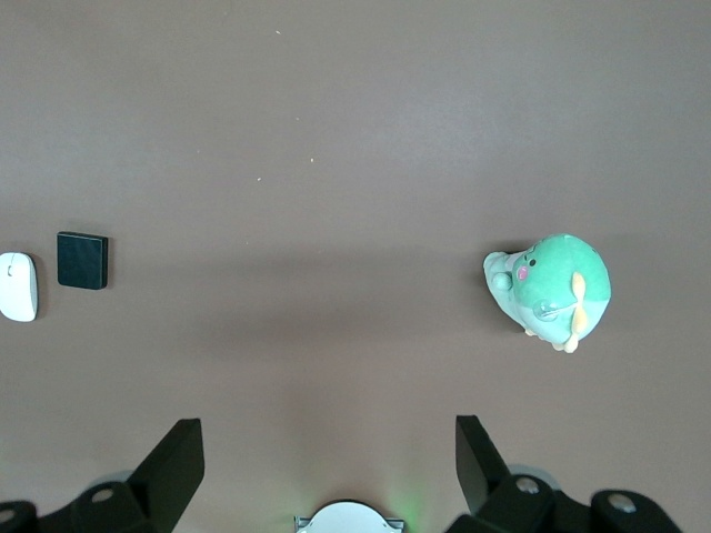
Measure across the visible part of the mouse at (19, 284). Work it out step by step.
True span ≈ 11.4 cm
Edges: (19, 252), (19, 321)
Span in the image = 321 - 252 = 69 px
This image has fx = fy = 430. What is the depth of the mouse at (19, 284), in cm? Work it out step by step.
Depth = focal length × true span / span in the image = 430 × 11.4 / 69 = 71.0 cm
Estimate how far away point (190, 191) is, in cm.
64.2
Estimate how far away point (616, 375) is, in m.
0.649
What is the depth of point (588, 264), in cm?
45.1
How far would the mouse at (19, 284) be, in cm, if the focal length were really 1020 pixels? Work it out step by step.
Depth = focal length × true span / span in the image = 1020 × 11.4 / 69 = 168.5 cm
